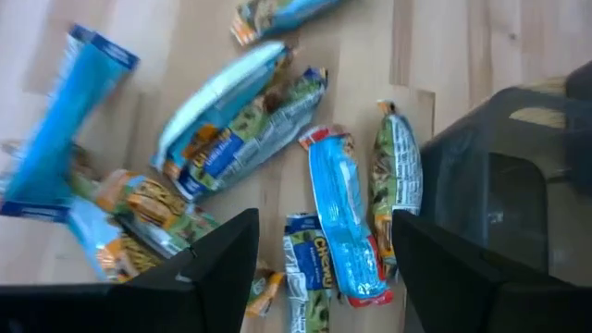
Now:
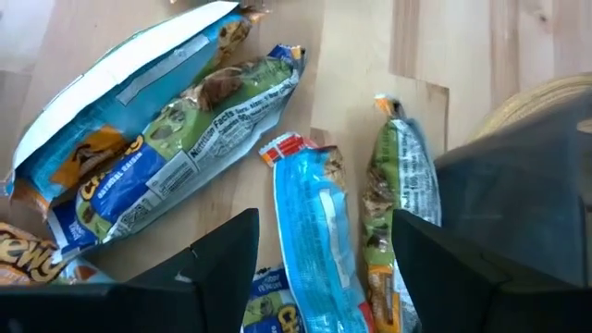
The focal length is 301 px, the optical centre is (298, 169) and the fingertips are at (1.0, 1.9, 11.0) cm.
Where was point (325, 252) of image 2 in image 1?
[344, 201]
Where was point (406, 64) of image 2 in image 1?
[402, 77]
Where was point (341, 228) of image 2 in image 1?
[354, 186]
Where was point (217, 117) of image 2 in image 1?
[272, 117]
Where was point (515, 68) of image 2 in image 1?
[489, 76]
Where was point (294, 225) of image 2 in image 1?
[323, 184]
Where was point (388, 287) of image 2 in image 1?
[387, 228]
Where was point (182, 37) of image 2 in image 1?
[253, 68]
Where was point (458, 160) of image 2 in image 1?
[436, 142]
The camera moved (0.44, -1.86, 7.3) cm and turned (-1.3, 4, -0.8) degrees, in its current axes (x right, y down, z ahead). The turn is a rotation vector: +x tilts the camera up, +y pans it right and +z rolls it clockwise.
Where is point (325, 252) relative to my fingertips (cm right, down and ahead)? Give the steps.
Same point in image 1: (344, 201)
Lens distortion: small
With the camera's turn undone = (344, 201) rotated by (1.3, -4, 0.8) degrees = (322, 194)
Shift in y = 194 - 252 = -58 px
Pixels from centre = 194 - 169 = 25 px
Depth = (focal length * move down - pixels from centre * move ahead) / shift = (301 * (-1.86) - 25 * 7.3) / (-58) = (-559.86 - 182.5) / (-58) = -742.36 / (-58) = 12.8 cm
Right of the camera = (x - centre x) * depth / focal length = (325 - 298) * 12.8 / 301 = 1.1 cm
Down from the camera = (y - centre y) * depth / focal length = (252 - 169) * 12.8 / 301 = 3.5 cm
From the fingertips = (right, down, depth) - fingertips = (1.1, 3.5, 12.8) - (1.0, 1.9, 11.0) = (0.1, 1.6, 1.8) cm
If I closed now, would that point be between the fingertips? no
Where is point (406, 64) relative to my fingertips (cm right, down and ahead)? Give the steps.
Same point in image 1: (402, 77)
Lens distortion: small
With the camera's turn undone = (402, 77) rotated by (1.3, -4, 0.8) degrees = (381, 73)
Shift in x = 381 - 406 = -25 px
Pixels from centre = 381 - 298 = 83 px
Depth = (focal length * move right - pixels from centre * move ahead) / shift = (301 * 0.44 - 83 * 7.3) / (-25) = (132.44 - 605.9) / (-25) = -473.46 / (-25) = 18.9 cm
Right of the camera = (x - centre x) * depth / focal length = (406 - 298) * 18.9 / 301 = 6.8 cm
Down from the camera = (y - centre y) * depth / focal length = (64 - 169) * 18.9 / 301 = -6.6 cm
From the fingertips = (right, down, depth) - fingertips = (6.8, -6.6, 18.9) - (1.0, 1.9, 11.0) = (5.8, -8.5, 7.9) cm
If I closed now, would that point be between the fingertips? no
